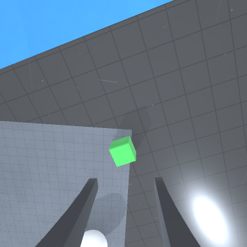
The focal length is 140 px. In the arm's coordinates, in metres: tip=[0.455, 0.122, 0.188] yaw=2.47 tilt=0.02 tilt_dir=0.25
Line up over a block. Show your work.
Block: at (123, 151)
Going straight down, the gripper lands at: (132, 127)
Gap right in the picture ≈ -0.011 m
Gap up in the picture ≈ -0.023 m
Picture right, in the arm's axes = (cos(yaw), sin(yaw)) = (cos(2.47), sin(2.47)) = (-0.783, 0.622)
Picture up, in the arm's axes = (-sin(yaw), cos(yaw)) = (-0.622, -0.783)
Move = gap right * picture right + gap up * picture up = -0.011 * (-0.783, 0.622) + (-0.023) * (-0.622, -0.783) = (0.023, 0.011) m
Goal = tip + move = (0.455, 0.122) + (0.023, 0.011) = (0.478, 0.133) m
Length of the move = sqrt(0.023^2 + 0.011^2) = 0.025 m
Already lined up (within 0.02 m)? 0.025 >= 0.02, so no
